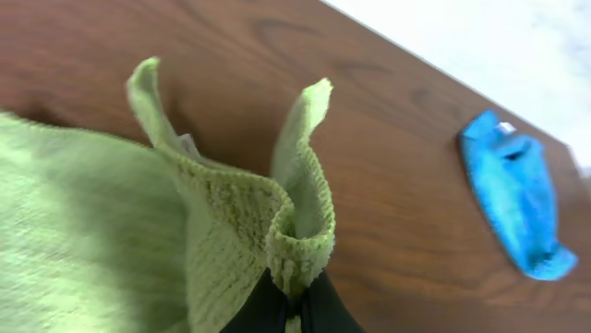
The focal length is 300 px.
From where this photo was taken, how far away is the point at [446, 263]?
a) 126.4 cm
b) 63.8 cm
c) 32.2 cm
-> c
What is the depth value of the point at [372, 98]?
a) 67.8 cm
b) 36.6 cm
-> b
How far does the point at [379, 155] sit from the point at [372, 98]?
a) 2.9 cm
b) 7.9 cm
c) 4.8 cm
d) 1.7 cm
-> b
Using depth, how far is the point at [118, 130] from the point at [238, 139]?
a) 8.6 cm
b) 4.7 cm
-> a
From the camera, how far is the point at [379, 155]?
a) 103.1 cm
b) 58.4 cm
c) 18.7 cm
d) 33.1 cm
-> d
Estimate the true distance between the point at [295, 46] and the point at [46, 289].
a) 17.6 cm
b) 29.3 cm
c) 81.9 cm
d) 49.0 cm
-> b
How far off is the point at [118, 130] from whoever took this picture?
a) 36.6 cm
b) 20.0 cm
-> b
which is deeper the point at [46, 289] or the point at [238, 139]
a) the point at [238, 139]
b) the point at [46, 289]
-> a
